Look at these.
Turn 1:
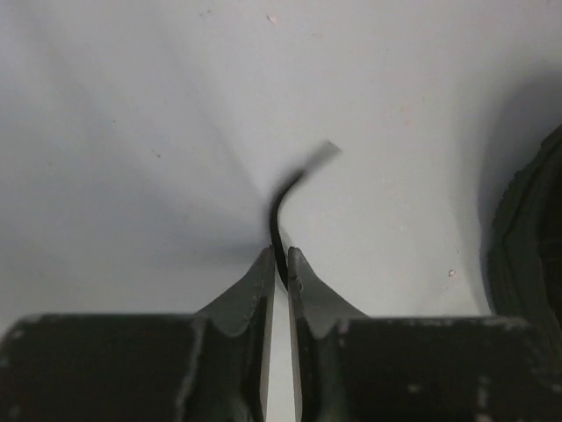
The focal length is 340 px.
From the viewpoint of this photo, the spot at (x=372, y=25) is 5.5 inches away.
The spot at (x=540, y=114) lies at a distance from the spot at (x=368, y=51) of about 3.6 inches.
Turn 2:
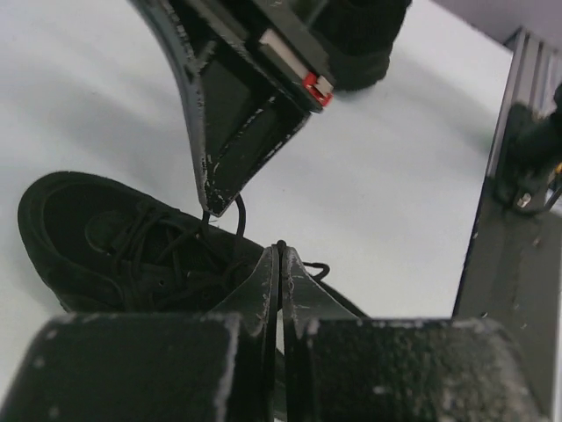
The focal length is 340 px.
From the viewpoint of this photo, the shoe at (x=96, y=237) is 8.6 inches away.
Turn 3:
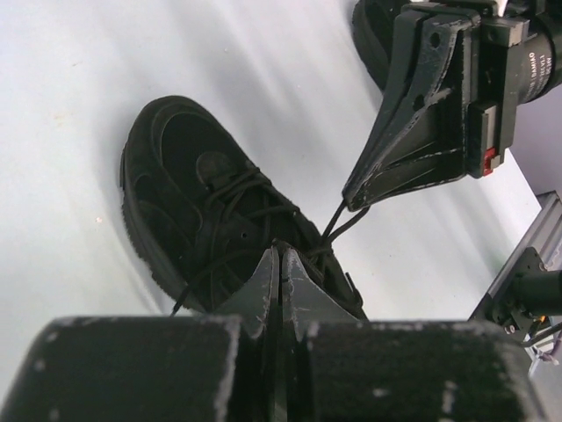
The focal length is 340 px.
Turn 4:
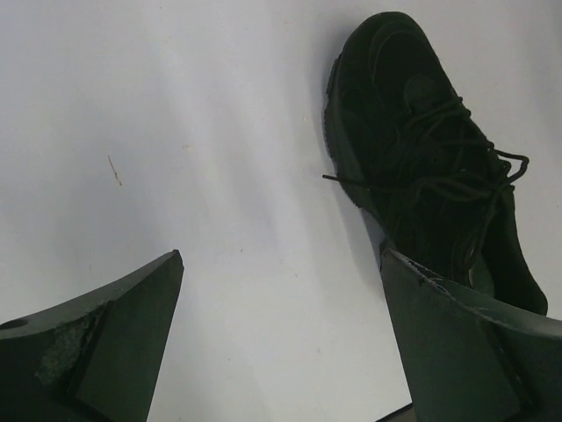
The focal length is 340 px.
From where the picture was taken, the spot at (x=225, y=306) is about 12.1 inches away.
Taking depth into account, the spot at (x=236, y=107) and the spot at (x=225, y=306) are 6.9 inches apart.
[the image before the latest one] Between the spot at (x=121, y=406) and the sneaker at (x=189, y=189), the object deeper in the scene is the sneaker at (x=189, y=189).
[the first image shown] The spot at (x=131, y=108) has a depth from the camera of 5.2 inches.
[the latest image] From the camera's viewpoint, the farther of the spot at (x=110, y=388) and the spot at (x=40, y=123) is the spot at (x=40, y=123).
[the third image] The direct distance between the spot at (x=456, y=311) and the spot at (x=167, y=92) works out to 16.8 inches.
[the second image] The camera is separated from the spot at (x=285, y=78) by 6.5 inches.
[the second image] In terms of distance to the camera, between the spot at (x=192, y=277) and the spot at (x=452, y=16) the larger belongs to the spot at (x=452, y=16).
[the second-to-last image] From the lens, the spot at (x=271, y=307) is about 3.3 inches away.
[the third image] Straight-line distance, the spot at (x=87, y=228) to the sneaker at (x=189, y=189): 3.5 inches.
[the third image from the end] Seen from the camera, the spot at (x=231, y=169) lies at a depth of 7.7 inches.
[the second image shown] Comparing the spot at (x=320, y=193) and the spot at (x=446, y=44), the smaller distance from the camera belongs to the spot at (x=320, y=193).
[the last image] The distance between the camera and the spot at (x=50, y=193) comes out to 10.6 inches.
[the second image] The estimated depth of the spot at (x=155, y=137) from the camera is 13.2 inches.
